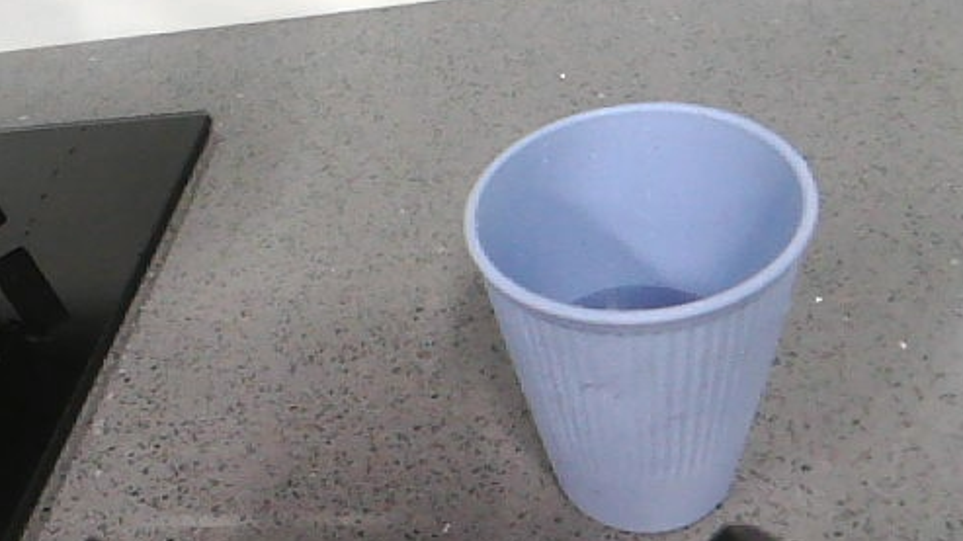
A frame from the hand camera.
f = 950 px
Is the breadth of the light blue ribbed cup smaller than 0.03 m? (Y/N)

N

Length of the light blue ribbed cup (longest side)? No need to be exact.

0.11 m

